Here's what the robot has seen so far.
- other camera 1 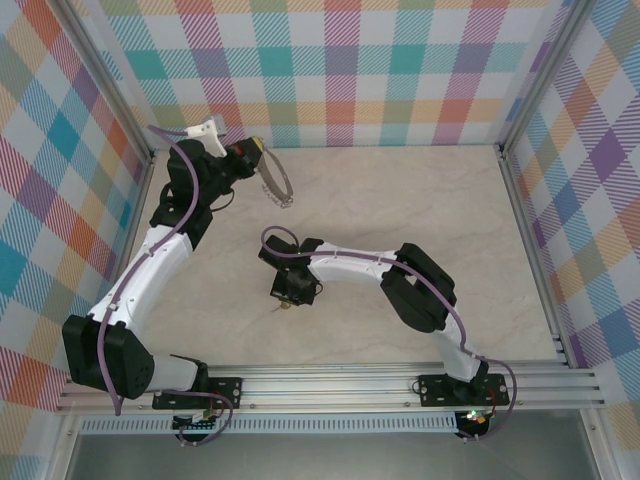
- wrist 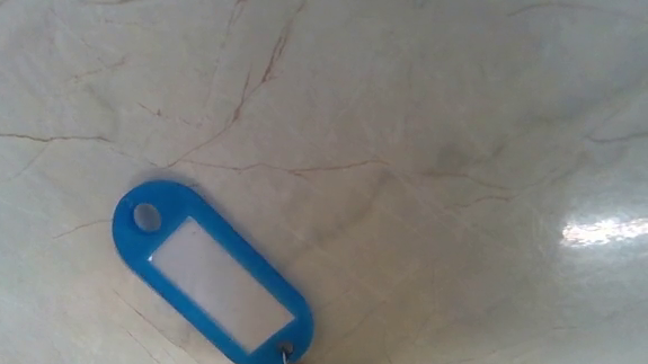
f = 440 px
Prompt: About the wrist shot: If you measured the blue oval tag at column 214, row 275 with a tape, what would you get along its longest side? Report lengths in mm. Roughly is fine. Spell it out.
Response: forty-nine millimetres

